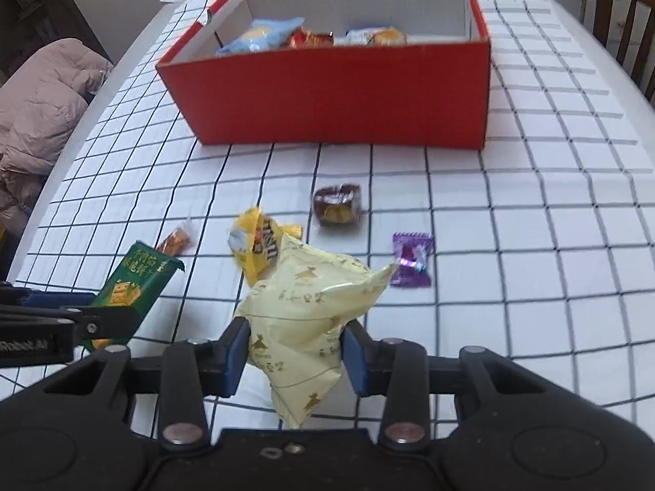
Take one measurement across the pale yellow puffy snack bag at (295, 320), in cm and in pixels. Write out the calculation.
True size: about 3.9 cm
Opposite edges: (247, 295), (339, 343)
Apparent size = sqrt((339 - 247)^2 + (343 - 295)^2) = 104 px
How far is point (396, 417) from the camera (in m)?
0.06
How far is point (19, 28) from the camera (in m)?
2.36
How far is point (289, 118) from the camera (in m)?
0.32
